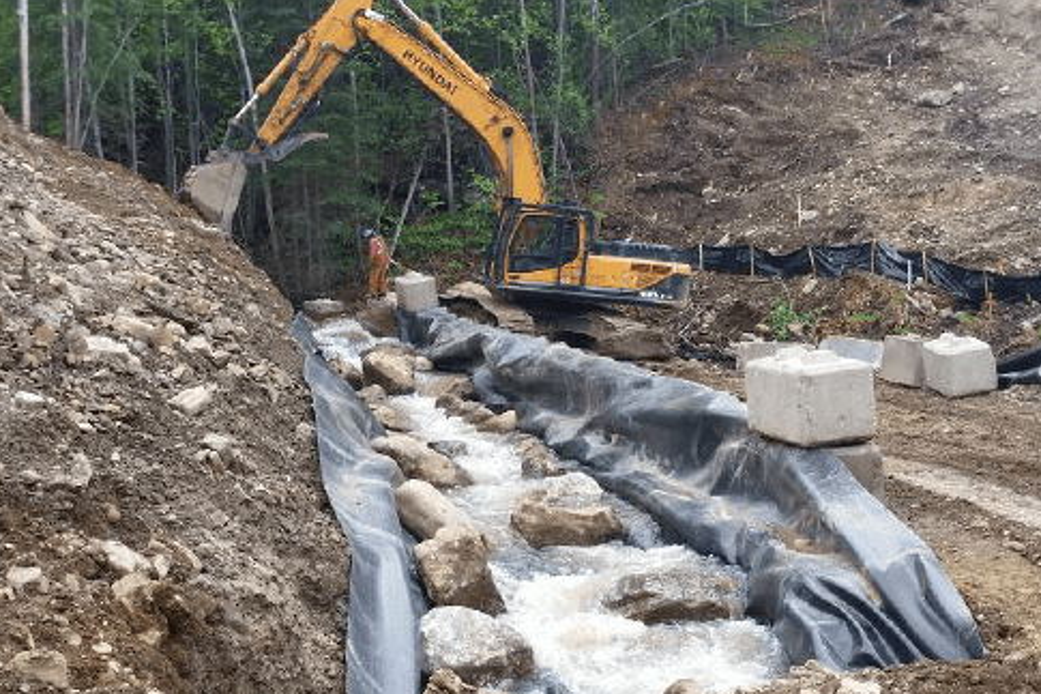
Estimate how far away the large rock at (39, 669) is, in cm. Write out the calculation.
Edges: (9, 663), (69, 682)
Physical size ≈ 22.3 cm
Size in the image = √((69 − 9)² + (682 − 663)²) = 63 px
Focal length ≈ 1310 px
Distance from the camera = focal length × physical size / size in the image = 1310 × 22.3 / 63 = 463.7 cm
